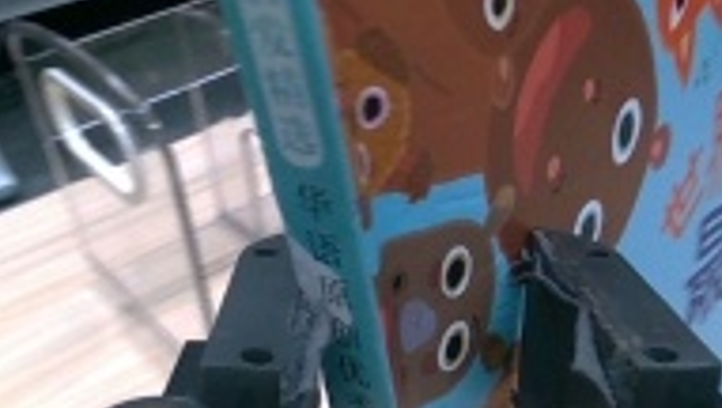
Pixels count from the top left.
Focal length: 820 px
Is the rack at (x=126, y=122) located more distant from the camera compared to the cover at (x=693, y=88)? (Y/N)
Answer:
Y.
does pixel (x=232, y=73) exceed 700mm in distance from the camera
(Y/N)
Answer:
N.
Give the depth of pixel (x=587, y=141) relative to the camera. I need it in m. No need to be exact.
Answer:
0.11
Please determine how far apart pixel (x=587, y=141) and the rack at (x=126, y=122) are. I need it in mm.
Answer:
207
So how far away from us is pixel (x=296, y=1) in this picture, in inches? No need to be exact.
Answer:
3
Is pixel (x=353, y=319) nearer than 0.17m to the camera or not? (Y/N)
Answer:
Y.
